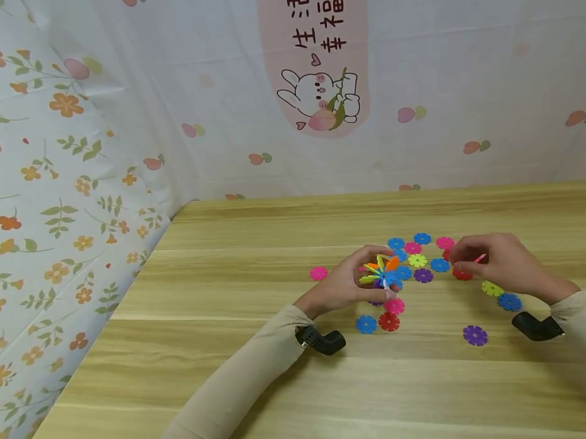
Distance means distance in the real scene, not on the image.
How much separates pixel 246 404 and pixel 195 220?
478 millimetres

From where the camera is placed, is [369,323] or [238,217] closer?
[369,323]

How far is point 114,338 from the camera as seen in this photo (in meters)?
0.522

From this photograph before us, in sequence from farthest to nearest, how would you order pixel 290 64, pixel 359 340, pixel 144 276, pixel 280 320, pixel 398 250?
pixel 144 276, pixel 398 250, pixel 290 64, pixel 359 340, pixel 280 320

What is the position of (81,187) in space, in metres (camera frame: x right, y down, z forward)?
(-0.366, -0.061, 0.559)

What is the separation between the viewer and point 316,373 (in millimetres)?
423

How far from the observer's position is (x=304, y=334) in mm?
402

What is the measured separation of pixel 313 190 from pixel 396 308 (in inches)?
14.46

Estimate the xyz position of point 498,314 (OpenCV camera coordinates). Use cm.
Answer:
(31.5, 16.2, 42.4)

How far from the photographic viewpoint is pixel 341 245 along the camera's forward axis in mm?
592

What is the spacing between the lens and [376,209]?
0.650 meters

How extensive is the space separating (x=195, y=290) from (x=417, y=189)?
0.528 m

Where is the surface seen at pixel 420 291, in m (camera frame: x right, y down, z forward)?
(0.215, 0.134, 0.480)

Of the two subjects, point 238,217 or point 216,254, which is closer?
point 216,254

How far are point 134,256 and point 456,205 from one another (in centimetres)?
69.0

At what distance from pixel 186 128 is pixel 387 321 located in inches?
21.74

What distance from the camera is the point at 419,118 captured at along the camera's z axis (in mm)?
524

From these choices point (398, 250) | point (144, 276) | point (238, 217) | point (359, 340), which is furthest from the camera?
point (238, 217)

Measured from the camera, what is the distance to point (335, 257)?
57.3 centimetres

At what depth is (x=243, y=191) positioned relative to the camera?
0.759 metres

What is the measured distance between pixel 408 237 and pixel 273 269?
0.903 ft

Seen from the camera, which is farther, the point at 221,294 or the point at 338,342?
the point at 221,294

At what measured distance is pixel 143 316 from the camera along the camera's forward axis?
546 mm
